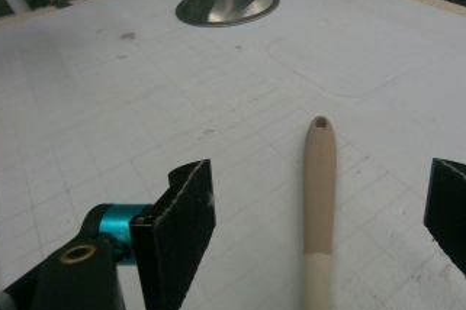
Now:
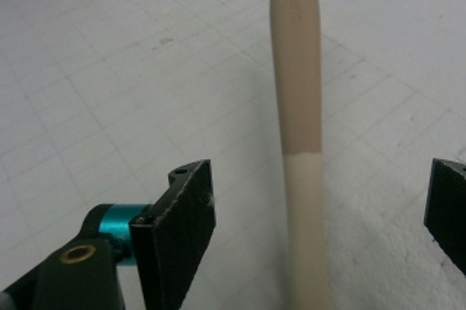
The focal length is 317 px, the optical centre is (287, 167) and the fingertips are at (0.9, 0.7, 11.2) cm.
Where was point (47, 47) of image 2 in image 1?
[115, 132]
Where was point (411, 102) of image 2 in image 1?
[404, 197]
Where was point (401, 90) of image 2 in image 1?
[396, 186]
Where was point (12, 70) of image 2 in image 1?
[89, 152]
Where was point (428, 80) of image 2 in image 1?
[420, 178]
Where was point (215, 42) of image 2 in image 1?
[248, 135]
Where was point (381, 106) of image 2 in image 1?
[379, 200]
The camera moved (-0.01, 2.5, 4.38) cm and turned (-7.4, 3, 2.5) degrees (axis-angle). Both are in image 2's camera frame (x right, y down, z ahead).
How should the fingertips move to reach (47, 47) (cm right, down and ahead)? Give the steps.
In image 1: (115, 132)
Lens distortion: small
With the camera's turn undone = (115, 132) rotated by (7.4, -3, -2.5) degrees = (86, 96)
Parallax in y = 96 - 47 = 49 px
Pixels from centre = 96 - 167 = -71 px
Depth = (focal length × move down - pixels from centre × move ahead) / parallax = (317 × 2.5 - (-71) × 4.38) / 49 = (792.5 - (-310.98)) / 49 = 1103.48 / 49 = 22.5 cm
Right of the camera ≈ -17.3 cm
Down from the camera ≈ -8.6 cm
Offset = (right, down, depth) - fingertips = (-17.3, -8.6, 22.5) - (0.9, 0.7, 11.2) = (-18.2, -9.3, 11.3) cm
If I closed now, would that point be between the fingertips? no
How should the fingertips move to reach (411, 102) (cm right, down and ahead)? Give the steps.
In image 1: (404, 197)
Lens distortion: small
With the camera's turn undone = (404, 197) rotated by (7.4, -3, -2.5) degrees = (385, 151)
Parallax in y = 151 - 102 = 49 px
Pixels from centre = 151 - 167 = -16 px
Depth = (focal length × move down - pixels from centre × move ahead) / parallax = (317 × 2.5 - (-16) × 4.38) / 49 = (792.5 - (-70.08)) / 49 = 862.58 / 49 = 17.6 cm
Right of the camera = (x - centre x) × depth / focal length = (411 - 287) × 17.6 / 317 = 6.9 cm
Down from the camera = (y - centre y) × depth / focal length = (102 - 167) × 17.6 / 317 = -3.6 cm
Offset = (right, down, depth) - fingertips = (6.9, -3.6, 17.6) - (0.9, 0.7, 11.2) = (6.0, -4.3, 6.4) cm
If I closed now, would that point be between the fingertips? no
